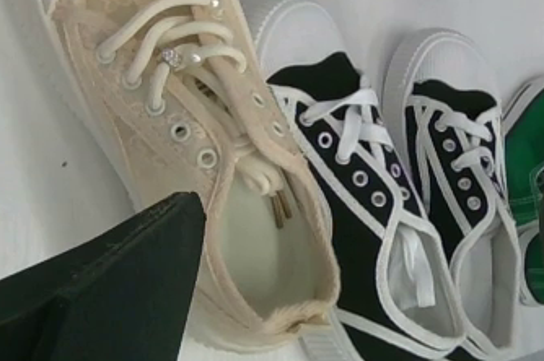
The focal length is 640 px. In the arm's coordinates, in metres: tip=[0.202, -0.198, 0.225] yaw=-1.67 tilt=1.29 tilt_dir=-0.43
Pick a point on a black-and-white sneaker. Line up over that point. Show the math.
Black-and-white sneaker: at (398, 319)
Spot straight below the gripper: (31, 252)
Gap right in the image ~ 0.168 m
Gap up in the image ~ -0.031 m
Image right, in the arm's axes = (cos(yaw), sin(yaw)) = (cos(-1.67), sin(-1.67)) = (-0.099, -0.995)
Image up, in the arm's axes = (-sin(yaw), cos(yaw)) = (0.995, -0.099)
Move = gap right * image right + gap up * image up = 0.168 * (-0.099, -0.995) + (-0.031) * (0.995, -0.099) = (-0.047, -0.164) m
New position = tip + move = (0.202, -0.198) + (-0.047, -0.164) = (0.155, -0.362) m
Distance to move = sqrt((-0.047)**2 + (-0.164)**2) = 0.171 m
Already lined up (within 0.02 m)? 0.171 >= 0.02, so no
